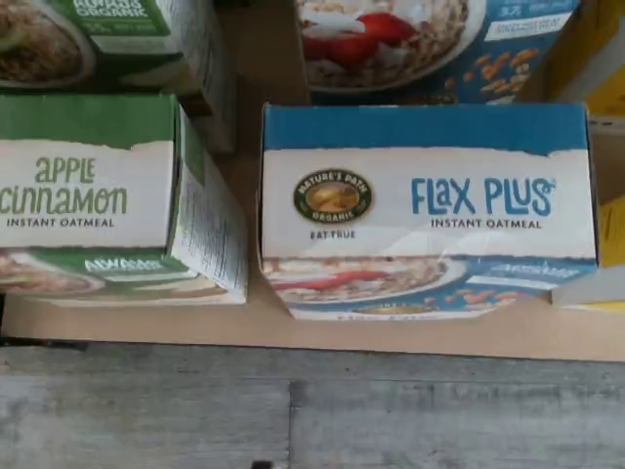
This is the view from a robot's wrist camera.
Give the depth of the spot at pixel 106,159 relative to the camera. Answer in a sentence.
That's 8.9in.
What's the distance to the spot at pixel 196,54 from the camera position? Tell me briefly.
About 12.4in from the camera.
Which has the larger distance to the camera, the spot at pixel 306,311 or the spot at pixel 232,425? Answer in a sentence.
The spot at pixel 232,425 is further away.
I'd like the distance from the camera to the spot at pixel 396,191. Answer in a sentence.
It's 8.6in away.
